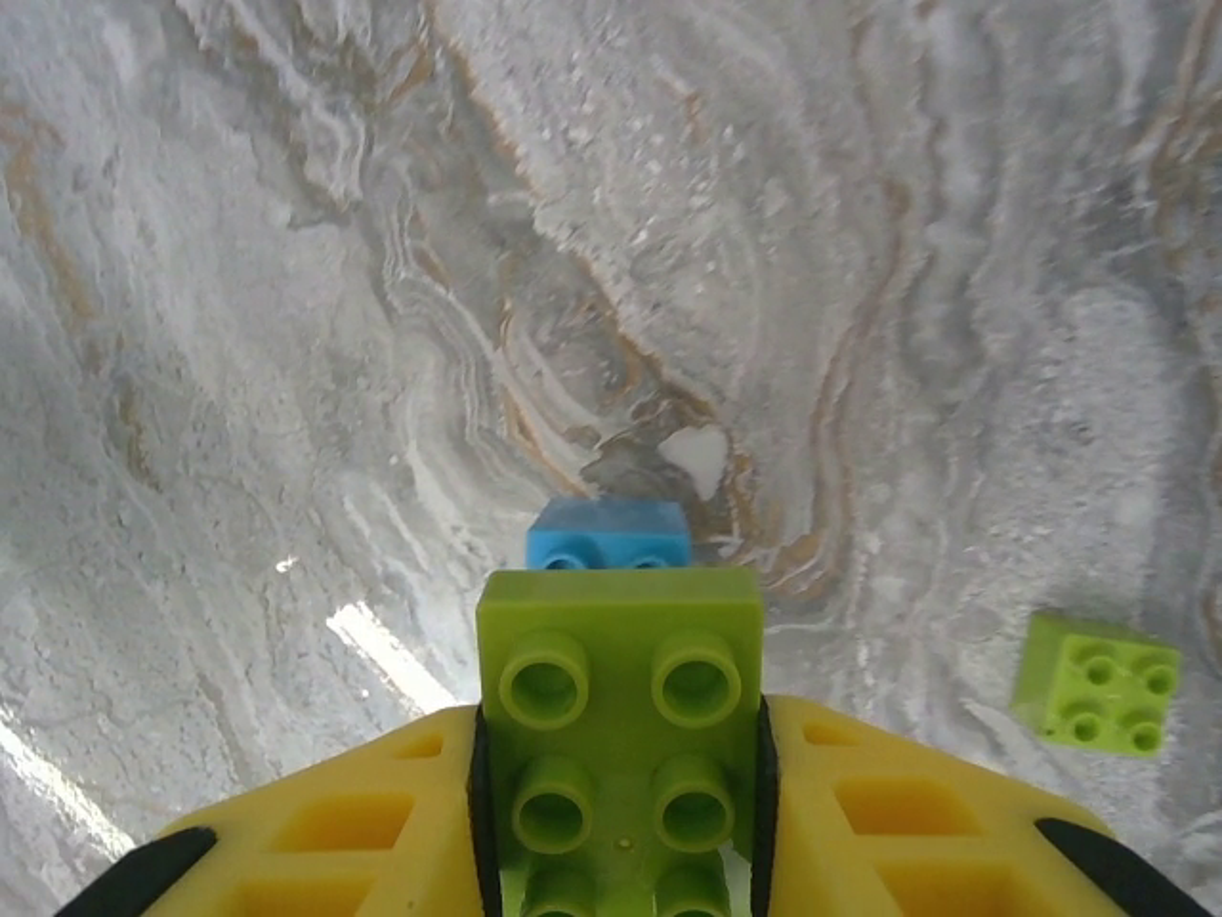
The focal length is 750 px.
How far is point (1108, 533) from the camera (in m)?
0.22
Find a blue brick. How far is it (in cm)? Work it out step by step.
Position in the image: (575, 533)
Edges: (527, 533), (688, 533)
Size in the image = 688 − 527 = 161 px
Actual size ≈ 3.1 cm
Distance = focal length × actual size ÷ size in the image = 750 × 3.1 ÷ 161 = 14.4 cm
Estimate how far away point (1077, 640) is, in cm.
20.1
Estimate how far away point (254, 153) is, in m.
0.21
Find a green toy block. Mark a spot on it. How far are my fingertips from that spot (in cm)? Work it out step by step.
Where the fingertips would meet: at (621, 741), depth ≈ 9.3 cm
Green toy block: at (1096, 686), depth ≈ 19.6 cm
Ahead = object depth − fingertip depth = 19.6 − 9.3 = 10.3 cm
Right of the fingertips ≈ 12.7 cm
Down from the fingertips ≈ 2.5 cm
Straight-line distance = √(ahead² + right² + down²) = √(10.3² + 12.7² + 2.5²) = 16.5 cm
